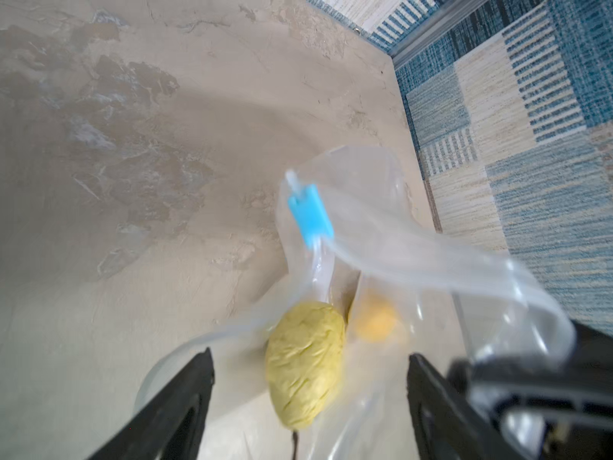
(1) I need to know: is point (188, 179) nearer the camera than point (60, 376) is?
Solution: no
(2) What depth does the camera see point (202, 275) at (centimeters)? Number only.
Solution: 22.2
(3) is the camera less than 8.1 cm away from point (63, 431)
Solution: no
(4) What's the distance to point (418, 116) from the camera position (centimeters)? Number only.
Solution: 59.4
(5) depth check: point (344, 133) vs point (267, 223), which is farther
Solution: point (344, 133)
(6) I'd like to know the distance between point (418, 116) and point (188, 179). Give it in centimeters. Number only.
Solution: 55.9
